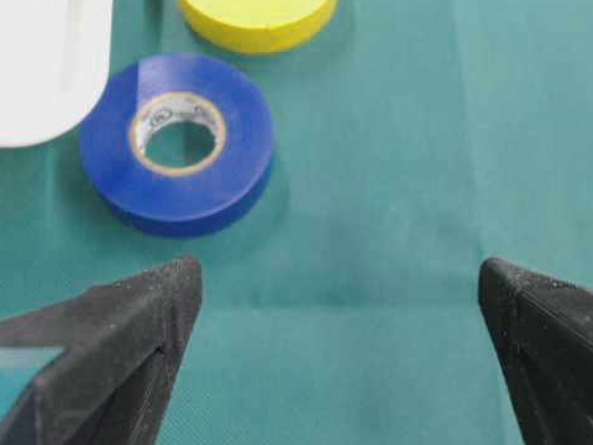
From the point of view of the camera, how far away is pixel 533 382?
135 millimetres

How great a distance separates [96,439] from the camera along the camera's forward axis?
0.133 metres

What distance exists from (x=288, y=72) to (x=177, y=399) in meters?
0.147

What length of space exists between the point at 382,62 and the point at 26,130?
0.153 meters

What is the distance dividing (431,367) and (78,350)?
0.674 ft

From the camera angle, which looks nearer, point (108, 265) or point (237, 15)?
point (108, 265)

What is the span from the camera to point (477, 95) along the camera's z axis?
0.342 meters

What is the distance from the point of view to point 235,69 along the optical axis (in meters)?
0.322

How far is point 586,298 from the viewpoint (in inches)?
4.91

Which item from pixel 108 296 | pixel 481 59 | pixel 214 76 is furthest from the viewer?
pixel 481 59

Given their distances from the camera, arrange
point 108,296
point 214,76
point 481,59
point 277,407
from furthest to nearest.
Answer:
1. point 481,59
2. point 214,76
3. point 277,407
4. point 108,296

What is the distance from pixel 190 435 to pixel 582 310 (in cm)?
19.3

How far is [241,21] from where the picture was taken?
33.2 centimetres

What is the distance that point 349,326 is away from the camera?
0.300m

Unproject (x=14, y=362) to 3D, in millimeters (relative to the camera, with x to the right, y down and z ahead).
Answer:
(-37, 18, 104)

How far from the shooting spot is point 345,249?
0.312m

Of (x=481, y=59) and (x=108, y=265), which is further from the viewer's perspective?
(x=481, y=59)

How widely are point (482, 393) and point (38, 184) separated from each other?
0.629 feet

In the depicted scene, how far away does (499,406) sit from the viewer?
0.290m

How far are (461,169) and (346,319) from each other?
0.269 feet

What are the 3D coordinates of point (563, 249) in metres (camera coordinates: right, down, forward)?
(0.108, 0.011, 0.315)

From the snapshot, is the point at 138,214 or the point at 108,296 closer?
the point at 108,296

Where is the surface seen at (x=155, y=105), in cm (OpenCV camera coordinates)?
(-5.6, -4.7, 31.7)
